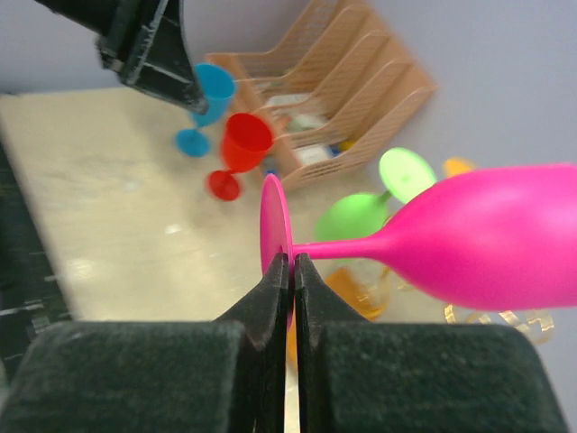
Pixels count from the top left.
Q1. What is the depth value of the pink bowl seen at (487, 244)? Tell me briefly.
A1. The depth is 16.1 cm.

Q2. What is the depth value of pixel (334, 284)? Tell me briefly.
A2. The depth is 69.5 cm.

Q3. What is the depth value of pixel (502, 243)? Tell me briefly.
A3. The depth is 16.0 cm.

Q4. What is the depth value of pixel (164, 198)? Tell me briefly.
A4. The depth is 63.7 cm.

